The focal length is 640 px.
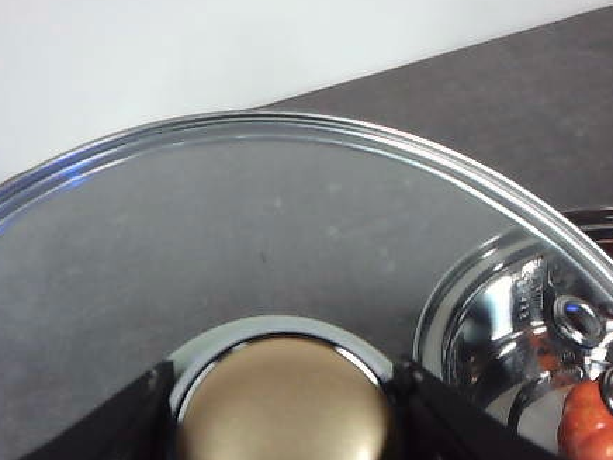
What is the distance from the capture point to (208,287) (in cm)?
61.7

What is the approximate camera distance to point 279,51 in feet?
2.590

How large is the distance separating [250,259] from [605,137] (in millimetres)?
388

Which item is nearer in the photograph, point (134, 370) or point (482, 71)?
point (134, 370)

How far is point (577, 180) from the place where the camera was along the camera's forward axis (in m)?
0.640

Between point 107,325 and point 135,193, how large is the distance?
14.2cm

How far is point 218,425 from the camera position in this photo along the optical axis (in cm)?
10.5

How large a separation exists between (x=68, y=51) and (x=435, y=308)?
55.6 centimetres

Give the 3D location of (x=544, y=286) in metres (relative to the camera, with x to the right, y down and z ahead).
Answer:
(0.135, 0.032, 0.368)

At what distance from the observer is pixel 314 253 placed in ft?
2.001

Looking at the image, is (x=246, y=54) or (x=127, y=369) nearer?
(x=127, y=369)

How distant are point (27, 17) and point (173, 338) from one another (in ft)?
1.307

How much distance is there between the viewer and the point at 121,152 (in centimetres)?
19.2

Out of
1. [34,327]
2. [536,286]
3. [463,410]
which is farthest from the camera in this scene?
[34,327]

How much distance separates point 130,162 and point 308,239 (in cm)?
42.8

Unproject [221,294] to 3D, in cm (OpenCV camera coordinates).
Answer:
(-8.2, 6.3, 61.1)

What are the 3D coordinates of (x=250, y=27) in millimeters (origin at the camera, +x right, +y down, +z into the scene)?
(-66, -240, 765)

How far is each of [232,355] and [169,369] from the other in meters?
0.015

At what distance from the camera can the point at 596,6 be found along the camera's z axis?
0.846 meters

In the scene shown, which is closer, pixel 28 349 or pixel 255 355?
pixel 255 355

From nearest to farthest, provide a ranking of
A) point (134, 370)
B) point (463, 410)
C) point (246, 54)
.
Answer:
point (463, 410) → point (134, 370) → point (246, 54)

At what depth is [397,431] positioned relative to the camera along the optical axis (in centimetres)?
11.3

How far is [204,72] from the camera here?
0.787m
